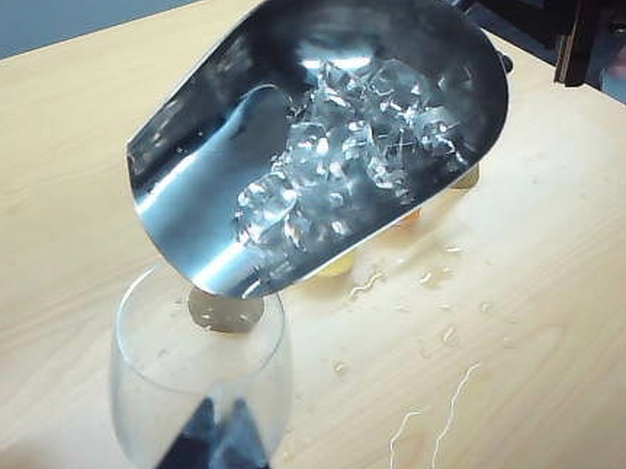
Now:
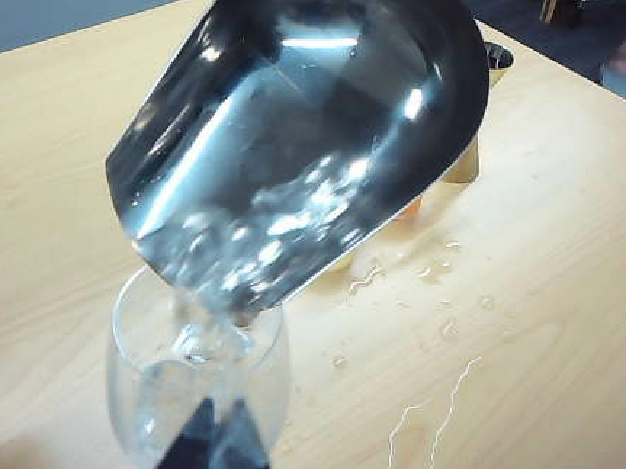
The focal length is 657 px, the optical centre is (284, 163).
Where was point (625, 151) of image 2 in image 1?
[625, 156]
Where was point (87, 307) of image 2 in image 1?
[88, 313]
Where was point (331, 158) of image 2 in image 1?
moved
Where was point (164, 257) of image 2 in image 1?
moved
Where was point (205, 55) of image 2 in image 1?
moved
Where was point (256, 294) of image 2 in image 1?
moved
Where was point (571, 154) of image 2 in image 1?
[571, 159]
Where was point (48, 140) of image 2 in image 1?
[49, 145]
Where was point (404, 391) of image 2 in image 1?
[405, 397]
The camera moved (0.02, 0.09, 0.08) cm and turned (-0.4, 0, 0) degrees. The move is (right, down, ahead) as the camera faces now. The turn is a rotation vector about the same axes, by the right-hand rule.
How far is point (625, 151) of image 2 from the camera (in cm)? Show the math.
In image 1: (625, 156)
Lens distortion: small
With the camera's turn undone = (625, 156) rotated by (0.4, 0, 0) degrees = (625, 151)
Shift in x = 625 − 625 = 0 px, too small to triangulate
Depth ≈ 66.4 cm
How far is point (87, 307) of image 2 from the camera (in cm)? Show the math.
In image 1: (88, 313)
Lens distortion: small
With the camera's turn undone = (88, 313) rotated by (0.4, 0, 0) degrees = (88, 308)
Shift in x = 88 − 87 = 1 px, too small to triangulate
Depth ≈ 48.7 cm
